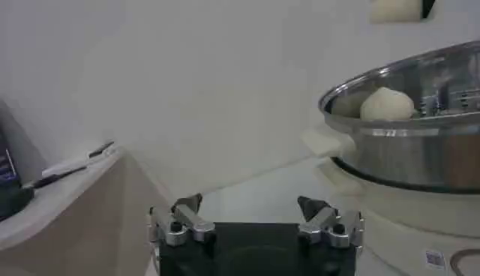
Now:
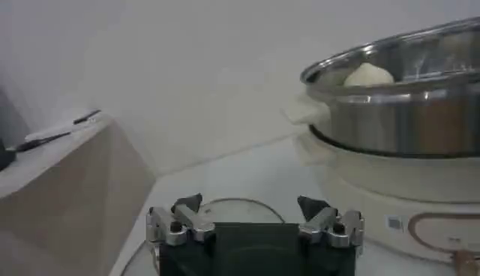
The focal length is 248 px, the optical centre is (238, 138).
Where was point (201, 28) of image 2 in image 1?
[211, 57]
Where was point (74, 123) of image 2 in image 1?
[89, 156]
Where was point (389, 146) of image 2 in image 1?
[419, 180]
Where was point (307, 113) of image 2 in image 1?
[330, 147]
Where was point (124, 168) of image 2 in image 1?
[139, 197]
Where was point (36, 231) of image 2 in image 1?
[52, 265]
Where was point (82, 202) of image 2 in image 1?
[97, 233]
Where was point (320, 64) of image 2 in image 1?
[336, 90]
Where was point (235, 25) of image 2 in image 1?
[244, 52]
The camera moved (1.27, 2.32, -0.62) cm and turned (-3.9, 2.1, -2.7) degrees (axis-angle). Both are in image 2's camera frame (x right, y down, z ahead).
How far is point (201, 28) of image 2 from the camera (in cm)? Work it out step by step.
Same point in image 1: (211, 57)
Lens distortion: small
With the camera's turn undone = (211, 57) rotated by (3.9, -2.1, 2.7) degrees = (205, 36)
Shift in y = 36 - 28 = 8 px, too small to triangulate
Depth by eye ~ 59.4 cm
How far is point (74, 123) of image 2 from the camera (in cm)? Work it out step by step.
Same point in image 1: (89, 156)
Lens distortion: small
With the camera's turn undone = (89, 156) rotated by (3.9, -2.1, 2.7) degrees = (76, 132)
Shift in y = 132 - 123 = 9 px, too small to triangulate
Depth by eye ~ 59.8 cm
